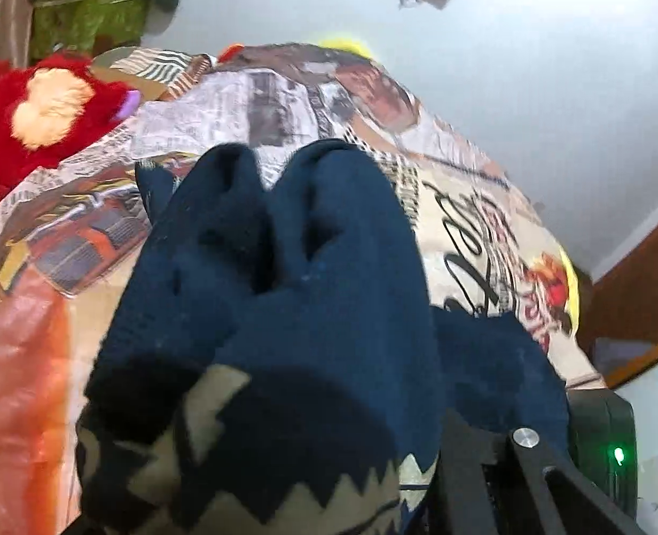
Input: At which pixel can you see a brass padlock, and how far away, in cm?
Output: I can't tell, because I don't see any brass padlock.
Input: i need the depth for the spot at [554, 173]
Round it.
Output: 131 centimetres.
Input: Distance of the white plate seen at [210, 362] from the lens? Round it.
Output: The camera can't see the white plate from here.
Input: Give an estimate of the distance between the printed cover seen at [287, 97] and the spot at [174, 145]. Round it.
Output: 22 centimetres.
